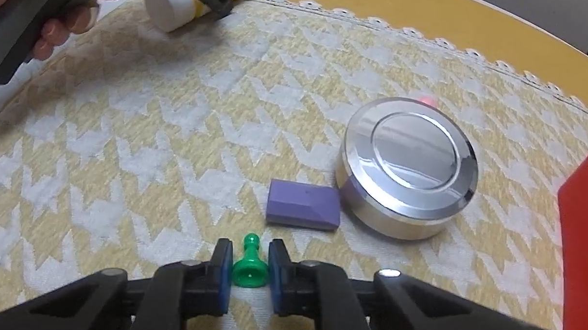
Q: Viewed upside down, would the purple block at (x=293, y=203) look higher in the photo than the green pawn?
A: no
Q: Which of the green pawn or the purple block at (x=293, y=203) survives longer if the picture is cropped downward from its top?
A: the green pawn
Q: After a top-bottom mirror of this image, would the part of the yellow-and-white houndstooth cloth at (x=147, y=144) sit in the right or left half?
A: left
